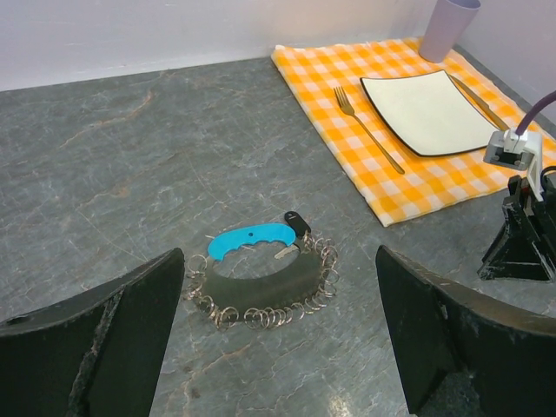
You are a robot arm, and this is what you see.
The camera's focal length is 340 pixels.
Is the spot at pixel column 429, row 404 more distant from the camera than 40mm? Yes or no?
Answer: Yes.
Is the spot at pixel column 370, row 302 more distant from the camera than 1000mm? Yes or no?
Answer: No.
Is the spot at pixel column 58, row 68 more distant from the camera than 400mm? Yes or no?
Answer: Yes.
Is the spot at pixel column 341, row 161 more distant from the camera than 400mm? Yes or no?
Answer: Yes.
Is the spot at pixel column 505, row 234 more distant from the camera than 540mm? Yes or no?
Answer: No.
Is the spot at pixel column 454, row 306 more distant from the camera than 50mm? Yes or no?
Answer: Yes.
